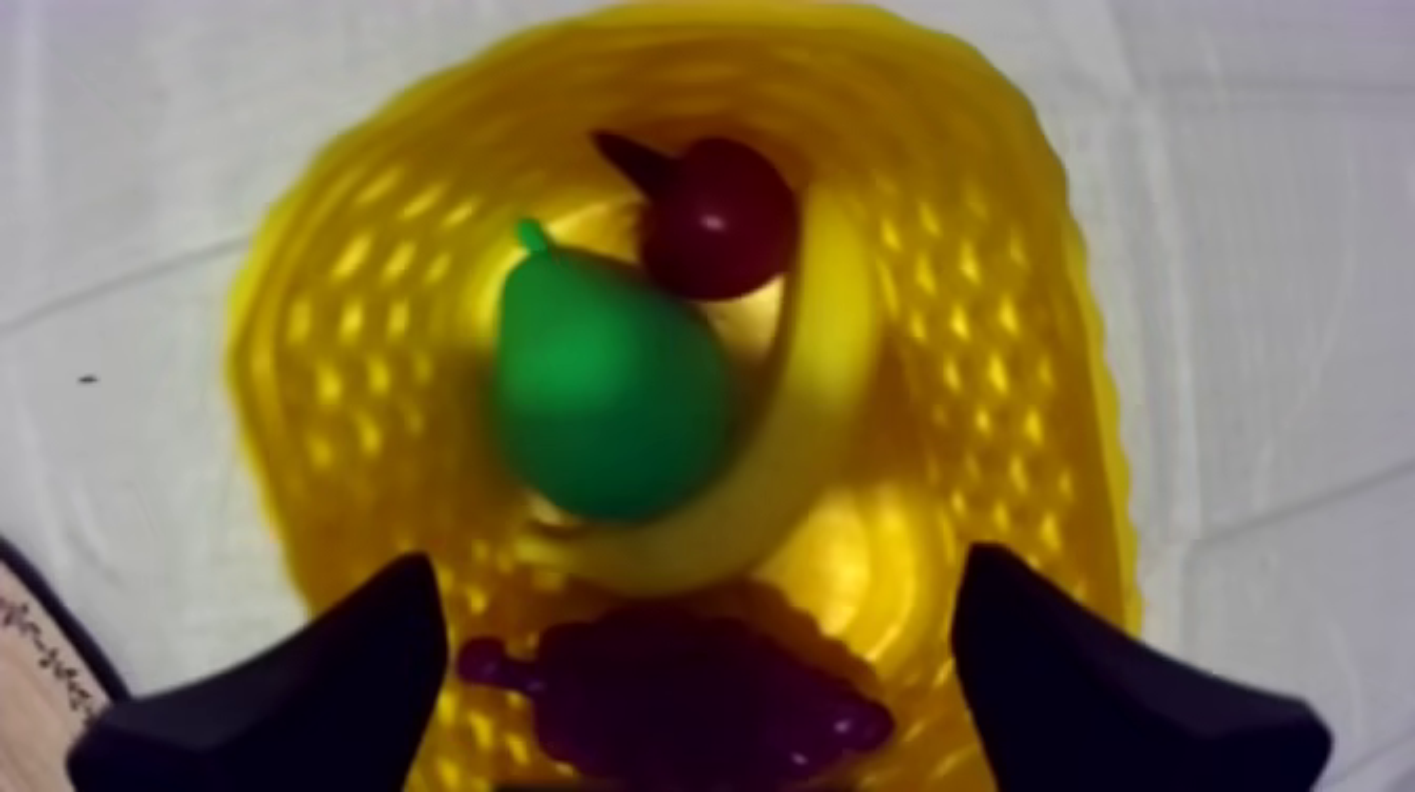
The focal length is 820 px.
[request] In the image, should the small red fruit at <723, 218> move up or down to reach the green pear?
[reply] down
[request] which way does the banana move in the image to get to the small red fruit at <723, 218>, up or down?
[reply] up
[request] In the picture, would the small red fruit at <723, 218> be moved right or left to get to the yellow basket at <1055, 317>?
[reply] right
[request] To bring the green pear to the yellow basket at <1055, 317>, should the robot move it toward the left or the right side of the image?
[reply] right
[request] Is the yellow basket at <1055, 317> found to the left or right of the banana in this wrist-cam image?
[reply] right
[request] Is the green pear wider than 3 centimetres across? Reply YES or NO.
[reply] YES
